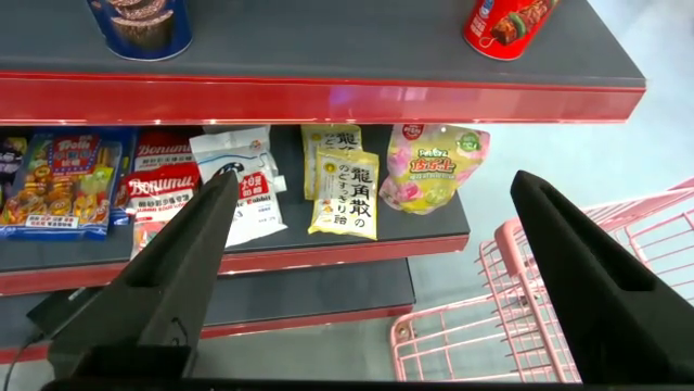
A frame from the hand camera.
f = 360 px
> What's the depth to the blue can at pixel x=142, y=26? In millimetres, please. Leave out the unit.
259
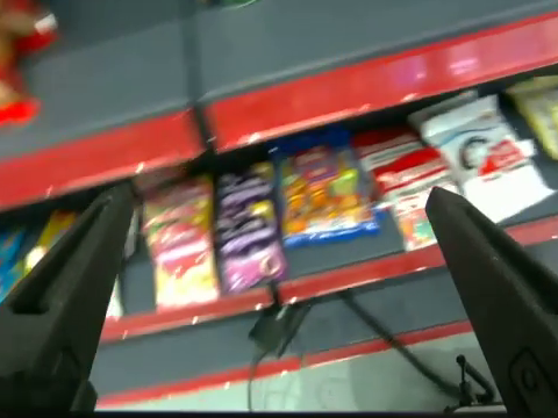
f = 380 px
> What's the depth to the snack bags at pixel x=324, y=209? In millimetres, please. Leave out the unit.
679
